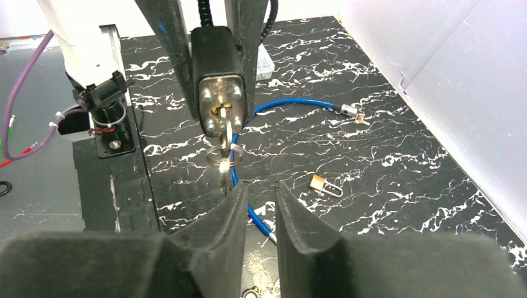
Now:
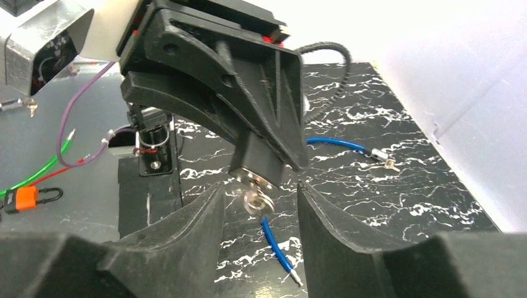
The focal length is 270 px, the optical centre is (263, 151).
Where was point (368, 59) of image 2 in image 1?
[332, 12]
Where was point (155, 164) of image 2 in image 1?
[114, 143]
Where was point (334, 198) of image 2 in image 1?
[307, 158]
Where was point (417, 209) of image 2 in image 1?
[388, 160]
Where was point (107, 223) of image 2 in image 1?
[69, 212]
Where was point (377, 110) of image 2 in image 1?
[344, 65]
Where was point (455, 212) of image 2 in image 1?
[423, 159]
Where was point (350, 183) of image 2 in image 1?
[322, 141]
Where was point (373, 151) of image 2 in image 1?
[342, 107]
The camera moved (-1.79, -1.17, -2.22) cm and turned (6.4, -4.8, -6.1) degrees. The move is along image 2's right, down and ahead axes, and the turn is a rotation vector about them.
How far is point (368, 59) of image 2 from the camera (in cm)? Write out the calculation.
In image 1: (332, 12)
Lens distortion: small
Without the rotation = (332, 12) rotated by (-6.4, 4.8, 6.1) degrees = (365, 54)
Disparity in y = 54 - 59 = -5 px, too small to triangulate
Depth by eye ≈ 99.6 cm
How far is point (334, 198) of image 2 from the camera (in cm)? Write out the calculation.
In image 1: (307, 158)
Lens distortion: small
Without the rotation = (307, 158) rotated by (-6.4, 4.8, 6.1) degrees = (328, 195)
Disparity in x = 328 - 334 = -6 px, too small to triangulate
Depth by eye ≈ 61.6 cm
